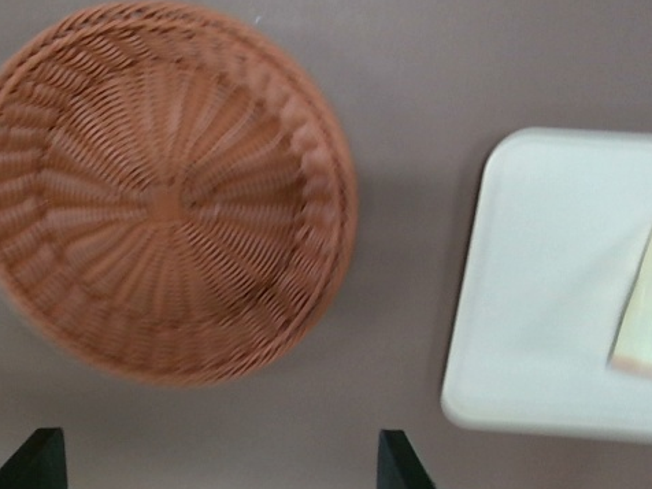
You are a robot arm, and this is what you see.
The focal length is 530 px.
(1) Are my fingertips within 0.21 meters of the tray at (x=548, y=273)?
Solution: nope
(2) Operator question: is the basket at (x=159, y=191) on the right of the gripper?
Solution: nope
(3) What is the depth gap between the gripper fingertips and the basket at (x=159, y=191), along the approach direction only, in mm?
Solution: 289
